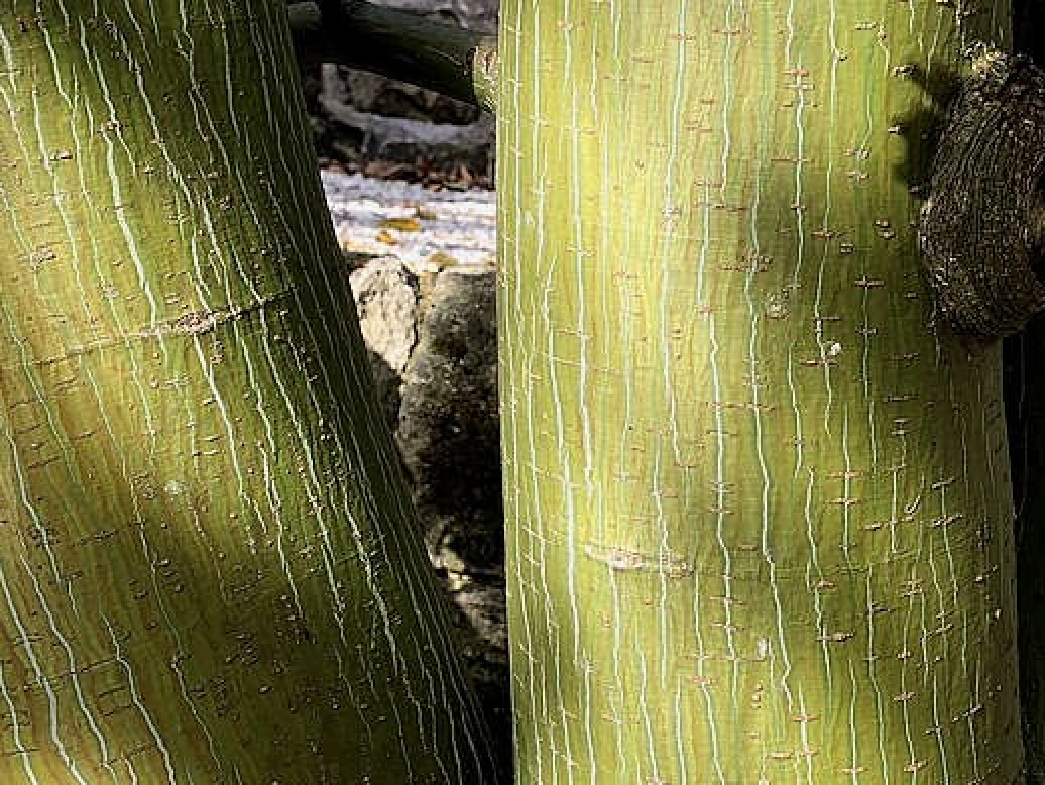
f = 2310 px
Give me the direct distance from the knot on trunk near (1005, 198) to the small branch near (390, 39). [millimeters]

Approx. 245 millimeters

